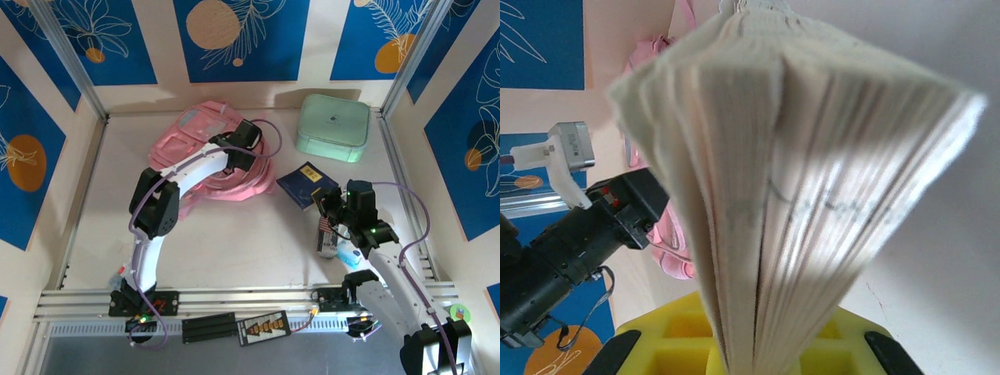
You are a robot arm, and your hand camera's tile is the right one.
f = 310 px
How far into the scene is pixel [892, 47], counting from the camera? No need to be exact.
20 cm
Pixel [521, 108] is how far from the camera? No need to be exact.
60 cm
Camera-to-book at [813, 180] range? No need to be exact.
5 cm
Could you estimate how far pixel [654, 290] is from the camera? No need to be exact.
85 cm
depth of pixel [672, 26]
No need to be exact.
53 cm
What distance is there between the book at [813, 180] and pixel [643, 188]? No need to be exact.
27 cm
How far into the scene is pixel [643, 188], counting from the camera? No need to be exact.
30 cm
